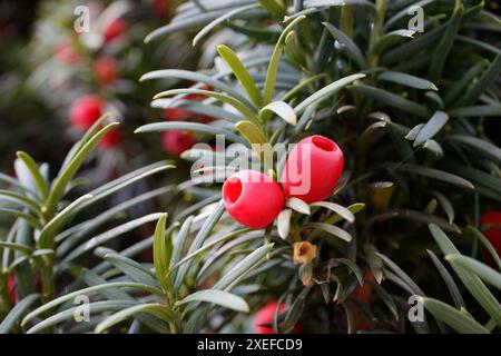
Q1. The red berry near <312, 169> width, in centimetres?
A1. Roughly 0.9 centimeters.

Q2. What's the real length of the pair of red berries near <295, 180>, longest dimension, in centimetres?
A2. Roughly 2.0 centimeters.

